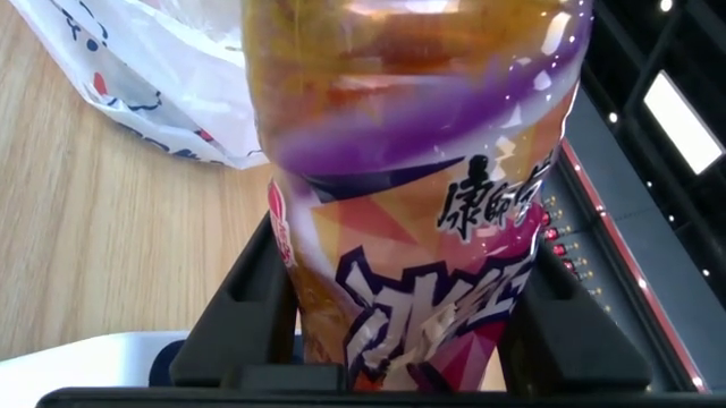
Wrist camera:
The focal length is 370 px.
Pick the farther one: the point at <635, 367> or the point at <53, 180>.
point at <53, 180>

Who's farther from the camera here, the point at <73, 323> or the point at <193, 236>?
point at <193, 236>

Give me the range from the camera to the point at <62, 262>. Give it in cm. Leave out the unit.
13.5

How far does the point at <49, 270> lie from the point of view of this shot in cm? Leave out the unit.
13.0

